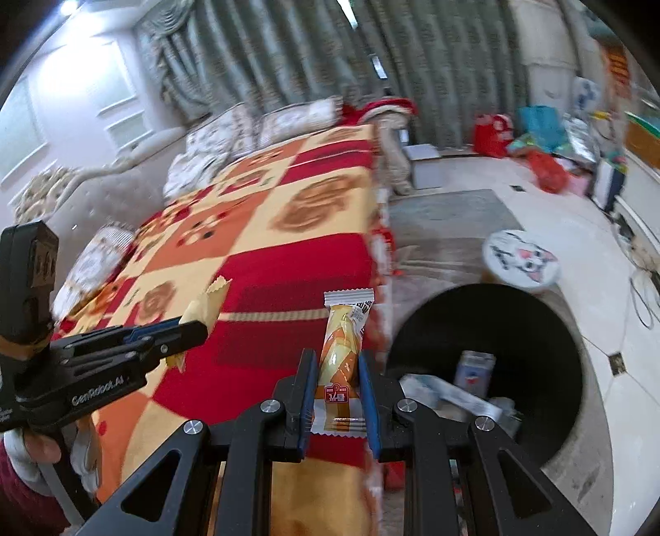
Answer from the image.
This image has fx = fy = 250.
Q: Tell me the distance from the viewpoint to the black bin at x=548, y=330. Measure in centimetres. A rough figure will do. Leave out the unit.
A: 19
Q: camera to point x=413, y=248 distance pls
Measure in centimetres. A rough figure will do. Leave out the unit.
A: 101
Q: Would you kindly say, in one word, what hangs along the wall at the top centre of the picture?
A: Curtains
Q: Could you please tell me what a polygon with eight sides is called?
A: A polygon with eight sides is called an octagon.
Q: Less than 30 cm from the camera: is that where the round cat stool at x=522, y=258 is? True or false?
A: False
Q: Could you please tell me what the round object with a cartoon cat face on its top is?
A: It is a small round stool with a cat design.
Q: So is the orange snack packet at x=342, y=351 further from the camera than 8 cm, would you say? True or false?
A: True
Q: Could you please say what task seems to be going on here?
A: Putting trash into a bin
